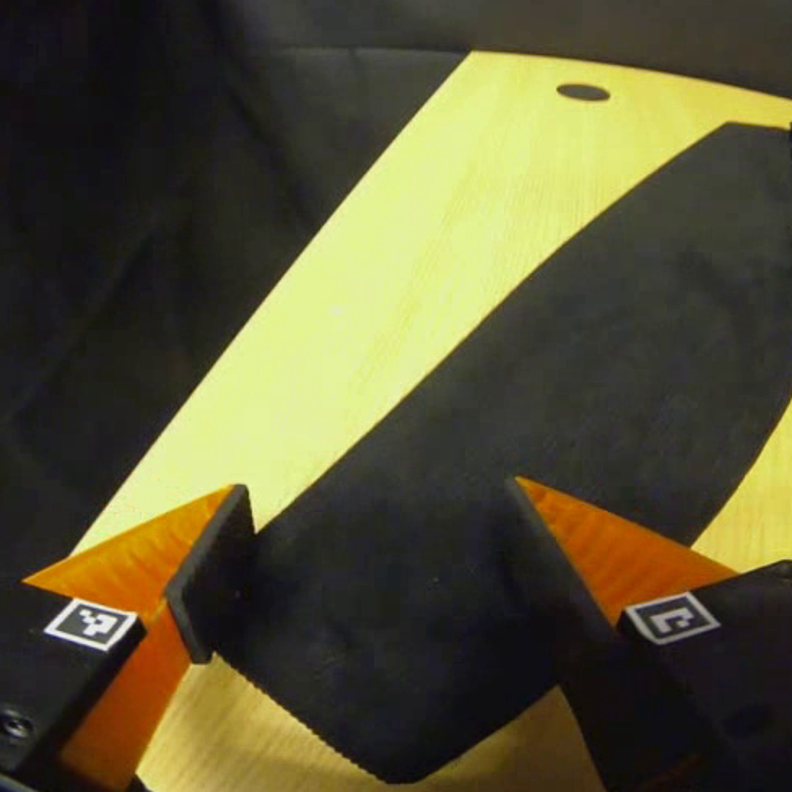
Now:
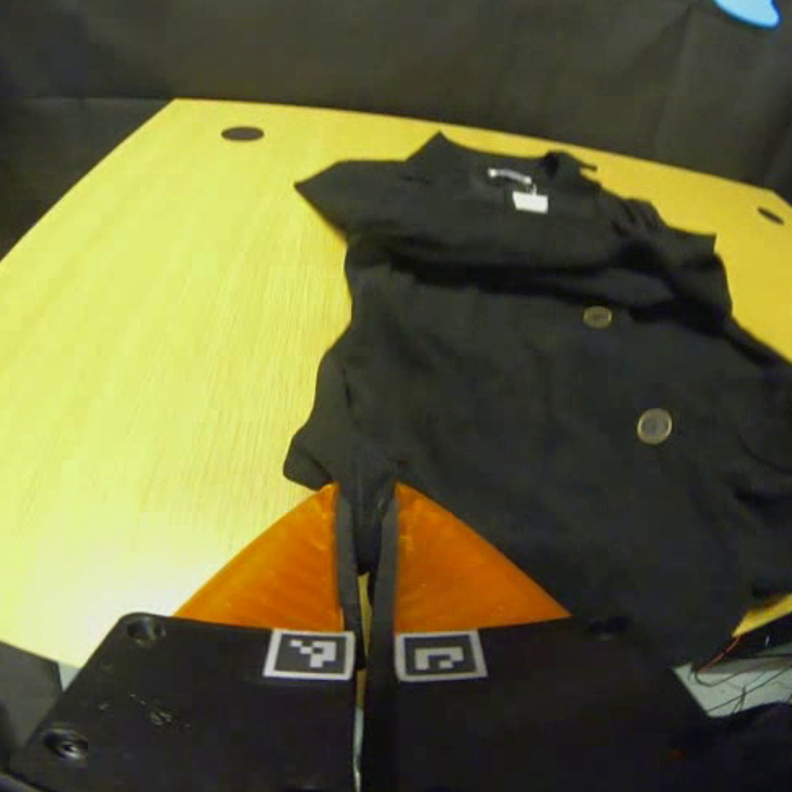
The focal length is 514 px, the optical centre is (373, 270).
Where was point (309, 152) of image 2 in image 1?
[675, 113]
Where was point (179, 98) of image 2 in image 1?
[477, 51]
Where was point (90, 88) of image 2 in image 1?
[362, 38]
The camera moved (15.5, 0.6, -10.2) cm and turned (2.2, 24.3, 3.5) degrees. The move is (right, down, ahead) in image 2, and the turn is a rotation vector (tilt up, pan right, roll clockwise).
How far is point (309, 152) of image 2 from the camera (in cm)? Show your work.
Match in image 1: (675, 113)
Lens distortion: too large to triangulate
Depth by eye ≈ 57.9 cm
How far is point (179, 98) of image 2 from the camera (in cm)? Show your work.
Match in image 1: (477, 51)
Lens distortion: too large to triangulate
Depth by eye ≈ 70.0 cm
